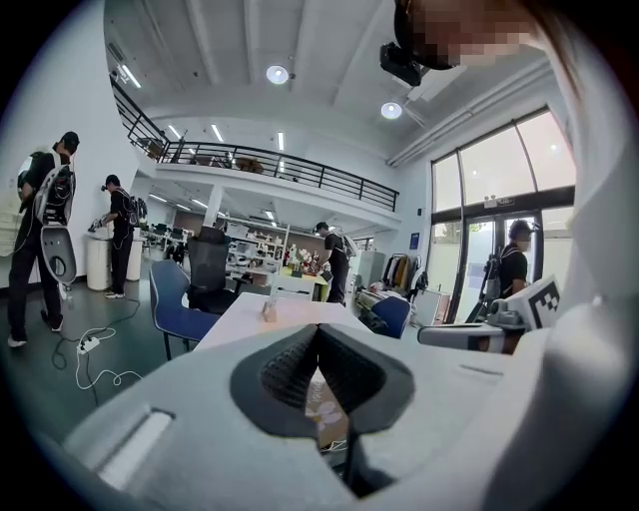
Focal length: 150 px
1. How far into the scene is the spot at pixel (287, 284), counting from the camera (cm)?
The depth is 126.3 cm.
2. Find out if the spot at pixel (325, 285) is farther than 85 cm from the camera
yes
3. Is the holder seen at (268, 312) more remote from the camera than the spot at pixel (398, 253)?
no
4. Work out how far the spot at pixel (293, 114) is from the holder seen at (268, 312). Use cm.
It comes to 563.9 cm.
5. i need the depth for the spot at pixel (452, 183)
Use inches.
About 114.3 in from the camera.
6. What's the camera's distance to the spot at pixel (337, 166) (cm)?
About 435.1 cm.
